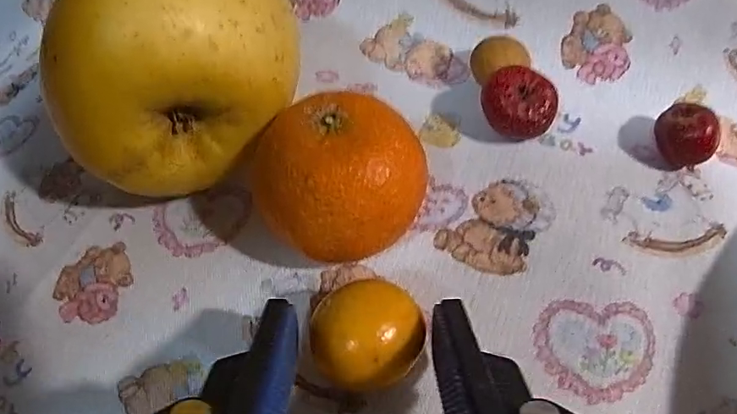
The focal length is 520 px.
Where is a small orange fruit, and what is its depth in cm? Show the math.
Position in the image: (366, 333)
Edges: (367, 278), (367, 394)
Apparent size = 394 - 278 = 116 px
Actual size ≈ 2.7 cm
Distance from the camera = focal length * actual size / apparent size = 520 * 2.7 / 116 = 12.1 cm
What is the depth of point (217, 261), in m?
0.157
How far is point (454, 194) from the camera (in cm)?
16.8
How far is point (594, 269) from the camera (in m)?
0.143
